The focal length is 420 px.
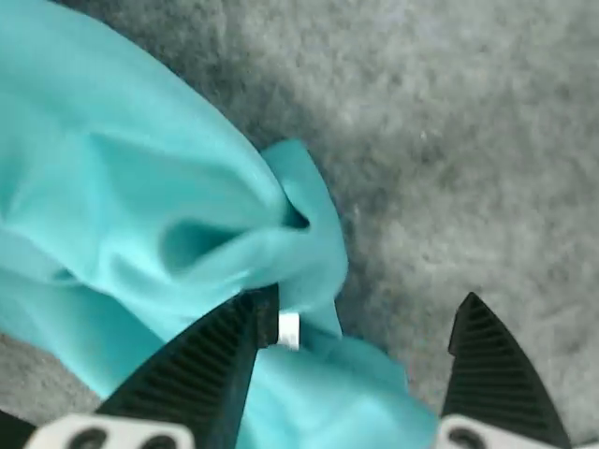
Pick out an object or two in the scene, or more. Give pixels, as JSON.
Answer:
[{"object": "teal shirt", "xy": [187, 234]}]

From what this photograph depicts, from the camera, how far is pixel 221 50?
0.133 metres

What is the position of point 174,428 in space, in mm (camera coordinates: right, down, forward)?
(-23, 35, 73)

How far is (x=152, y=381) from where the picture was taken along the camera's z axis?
0.086m

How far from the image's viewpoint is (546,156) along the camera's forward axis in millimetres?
147

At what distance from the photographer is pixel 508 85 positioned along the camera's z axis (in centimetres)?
13.5

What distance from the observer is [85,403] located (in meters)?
0.235

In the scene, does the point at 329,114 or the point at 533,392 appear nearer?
the point at 533,392

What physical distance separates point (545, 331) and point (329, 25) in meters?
0.160

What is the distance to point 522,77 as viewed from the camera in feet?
0.437

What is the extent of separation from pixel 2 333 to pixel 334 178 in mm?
183

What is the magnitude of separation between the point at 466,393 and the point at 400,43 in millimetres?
100

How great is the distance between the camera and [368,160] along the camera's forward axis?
15.0cm

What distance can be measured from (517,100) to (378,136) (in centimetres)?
4.5

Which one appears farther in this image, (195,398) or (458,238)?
(458,238)

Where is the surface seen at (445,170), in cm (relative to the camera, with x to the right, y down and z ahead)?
(4.9, -1.9, 15.1)

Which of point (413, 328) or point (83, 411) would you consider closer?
point (413, 328)

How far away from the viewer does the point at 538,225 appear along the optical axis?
16.1 centimetres
